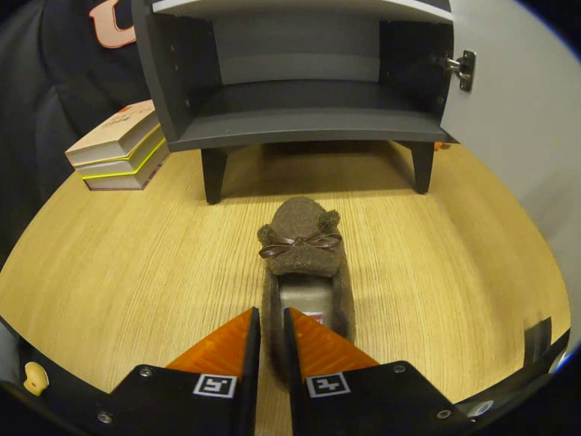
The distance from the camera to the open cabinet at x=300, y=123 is 9.4 inches.
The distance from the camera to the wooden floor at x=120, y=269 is 9.3 inches.
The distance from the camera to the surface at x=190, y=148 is 9.0 inches.
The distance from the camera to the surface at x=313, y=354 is 3.5 inches.
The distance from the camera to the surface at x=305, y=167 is 14.8 inches.
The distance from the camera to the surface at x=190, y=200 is 12.9 inches.
